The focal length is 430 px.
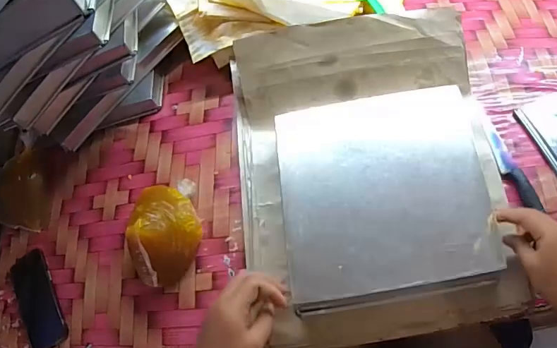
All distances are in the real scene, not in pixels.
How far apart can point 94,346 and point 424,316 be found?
0.42 m

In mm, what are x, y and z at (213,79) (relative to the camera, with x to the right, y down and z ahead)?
(-97, -142, 634)

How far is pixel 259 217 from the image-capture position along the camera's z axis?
1.695ft

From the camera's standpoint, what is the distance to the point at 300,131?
1.638 feet

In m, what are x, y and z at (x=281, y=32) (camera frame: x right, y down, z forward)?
(0.002, -0.187, 0.549)

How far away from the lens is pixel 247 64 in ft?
1.81

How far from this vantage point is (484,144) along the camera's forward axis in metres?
0.50

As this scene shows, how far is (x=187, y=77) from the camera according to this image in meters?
0.65

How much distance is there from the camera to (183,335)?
480mm

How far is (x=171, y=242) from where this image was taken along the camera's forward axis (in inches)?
18.86

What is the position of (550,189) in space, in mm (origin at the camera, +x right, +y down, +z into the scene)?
(331, 11, 454)

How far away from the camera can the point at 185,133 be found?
0.61m

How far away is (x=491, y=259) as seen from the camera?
0.39m
